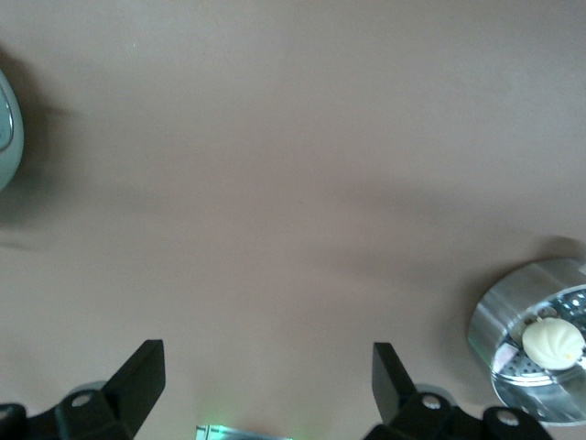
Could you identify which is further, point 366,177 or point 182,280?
point 182,280

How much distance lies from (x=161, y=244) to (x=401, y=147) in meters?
0.364

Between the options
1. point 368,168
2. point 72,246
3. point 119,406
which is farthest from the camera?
point 72,246

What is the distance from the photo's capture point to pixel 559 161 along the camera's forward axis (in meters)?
0.467

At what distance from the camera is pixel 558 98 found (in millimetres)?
440

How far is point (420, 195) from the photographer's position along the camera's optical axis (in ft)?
1.594

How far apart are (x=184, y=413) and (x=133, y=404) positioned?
1.973 feet

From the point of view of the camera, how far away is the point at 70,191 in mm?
493

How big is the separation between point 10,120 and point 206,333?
1.279 feet

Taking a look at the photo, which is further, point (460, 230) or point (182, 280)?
point (182, 280)

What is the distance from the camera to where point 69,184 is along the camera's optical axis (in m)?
0.490

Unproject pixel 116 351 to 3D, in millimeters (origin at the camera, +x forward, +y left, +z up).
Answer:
(587, 298, -217)

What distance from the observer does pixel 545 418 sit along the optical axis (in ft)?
1.745

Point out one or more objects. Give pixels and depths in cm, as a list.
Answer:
- white bun [552, 343]: 51.3 cm
- steel steamer pot [512, 316]: 46.6 cm

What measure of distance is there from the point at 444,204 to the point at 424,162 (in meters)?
0.068

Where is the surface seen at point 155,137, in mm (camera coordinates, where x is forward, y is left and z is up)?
(466, 185, 110)

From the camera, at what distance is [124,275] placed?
53.8 cm

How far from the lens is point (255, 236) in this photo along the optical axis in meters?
0.510
